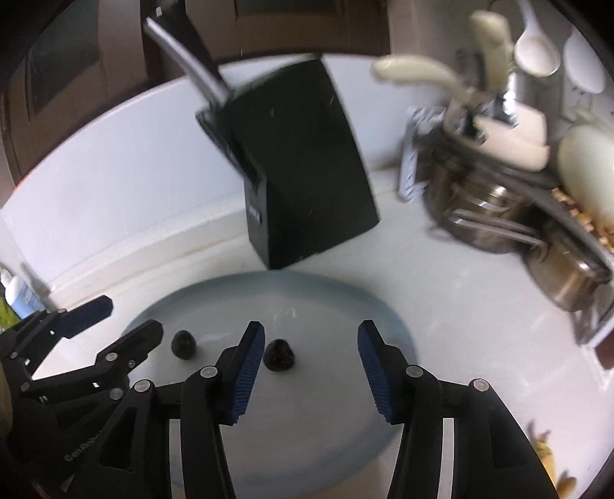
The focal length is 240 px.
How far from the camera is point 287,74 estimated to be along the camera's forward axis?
5.93 inches

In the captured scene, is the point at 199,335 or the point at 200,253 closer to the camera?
the point at 199,335

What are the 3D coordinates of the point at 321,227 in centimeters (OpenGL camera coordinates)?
(1.3, 4.3, -27.8)

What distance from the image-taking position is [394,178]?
395mm

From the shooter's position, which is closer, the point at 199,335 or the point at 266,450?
the point at 266,450

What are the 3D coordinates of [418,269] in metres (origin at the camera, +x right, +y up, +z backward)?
(0.135, -0.007, -0.273)

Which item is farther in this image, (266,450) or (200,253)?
(200,253)

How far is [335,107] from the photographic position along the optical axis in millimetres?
188

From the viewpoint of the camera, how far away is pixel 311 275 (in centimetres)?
24.5

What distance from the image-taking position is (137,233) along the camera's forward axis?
286 mm

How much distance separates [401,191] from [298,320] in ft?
0.912

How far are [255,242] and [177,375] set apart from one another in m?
0.189

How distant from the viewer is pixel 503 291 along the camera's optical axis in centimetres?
22.8

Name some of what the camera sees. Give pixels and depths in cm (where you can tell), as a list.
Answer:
- cream utensil handles (418,71)
- pale plate (326,292): 23.7 cm

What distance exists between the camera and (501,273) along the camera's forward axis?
24.8 cm

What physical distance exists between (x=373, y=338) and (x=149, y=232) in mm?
342

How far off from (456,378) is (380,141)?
36.4 centimetres

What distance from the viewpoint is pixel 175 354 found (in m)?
0.195
